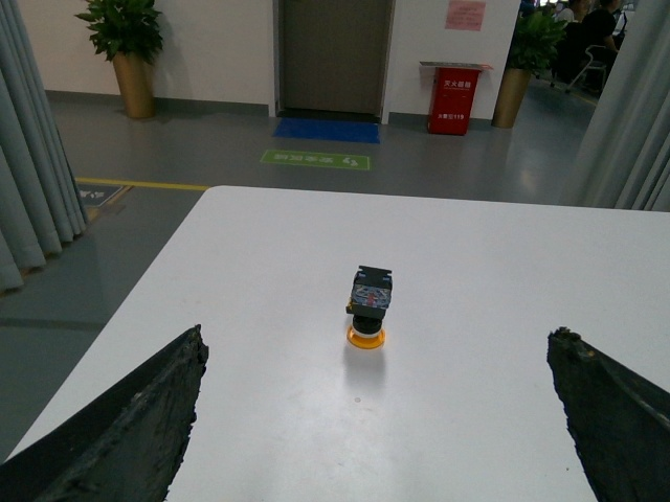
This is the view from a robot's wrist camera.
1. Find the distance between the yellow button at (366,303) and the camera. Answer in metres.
0.361 metres
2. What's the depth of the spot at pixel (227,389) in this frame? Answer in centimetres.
34.2 centimetres
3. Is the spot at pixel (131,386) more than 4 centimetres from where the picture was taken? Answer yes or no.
Yes
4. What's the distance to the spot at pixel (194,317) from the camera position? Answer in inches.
16.7 inches
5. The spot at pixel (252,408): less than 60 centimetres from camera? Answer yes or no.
Yes
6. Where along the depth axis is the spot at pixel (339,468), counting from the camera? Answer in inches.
11.3 inches
